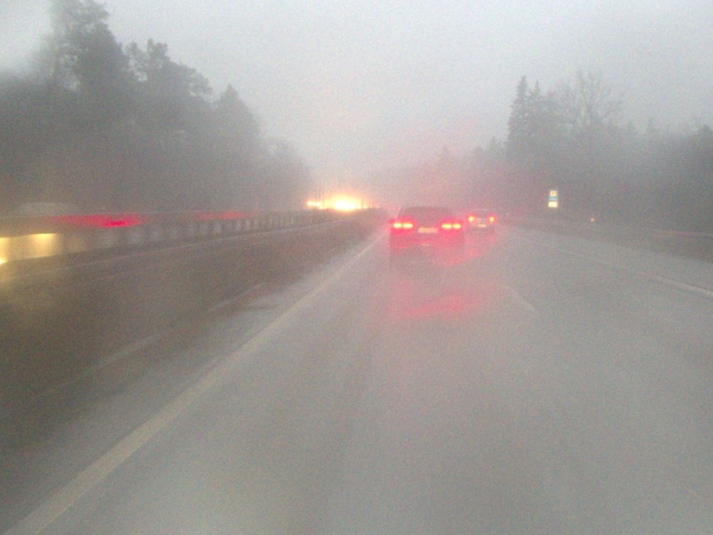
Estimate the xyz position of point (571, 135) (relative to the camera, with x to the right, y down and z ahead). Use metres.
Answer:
(15.58, -9.04, 77.99)

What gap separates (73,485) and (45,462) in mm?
747

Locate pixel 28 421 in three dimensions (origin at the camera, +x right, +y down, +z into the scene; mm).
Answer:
(-2263, 1011, 7898)

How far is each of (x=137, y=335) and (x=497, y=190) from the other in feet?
226

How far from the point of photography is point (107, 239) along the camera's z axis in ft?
46.2

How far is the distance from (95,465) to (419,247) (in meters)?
19.3

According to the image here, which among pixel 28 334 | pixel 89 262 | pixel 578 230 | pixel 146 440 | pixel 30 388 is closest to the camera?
pixel 146 440

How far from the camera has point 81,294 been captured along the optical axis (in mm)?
12140

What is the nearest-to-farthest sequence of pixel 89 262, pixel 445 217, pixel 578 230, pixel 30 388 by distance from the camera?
pixel 30 388, pixel 89 262, pixel 445 217, pixel 578 230

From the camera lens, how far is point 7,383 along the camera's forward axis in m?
8.09

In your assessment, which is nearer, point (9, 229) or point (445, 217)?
point (9, 229)

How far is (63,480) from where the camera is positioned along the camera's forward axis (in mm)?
6445

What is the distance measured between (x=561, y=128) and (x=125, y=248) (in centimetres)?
6683

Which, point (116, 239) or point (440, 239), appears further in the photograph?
point (440, 239)

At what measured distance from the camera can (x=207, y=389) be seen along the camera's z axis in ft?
30.9

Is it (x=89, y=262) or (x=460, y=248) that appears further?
(x=460, y=248)

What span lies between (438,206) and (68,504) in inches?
791

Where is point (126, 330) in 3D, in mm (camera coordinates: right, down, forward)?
(-2361, 607, 11612)

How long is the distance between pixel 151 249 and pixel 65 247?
4.01 meters

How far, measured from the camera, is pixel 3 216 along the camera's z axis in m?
10.5

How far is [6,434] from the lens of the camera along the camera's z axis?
7.65 m

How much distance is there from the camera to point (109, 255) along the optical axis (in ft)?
46.3

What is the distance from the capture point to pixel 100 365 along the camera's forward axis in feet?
30.4
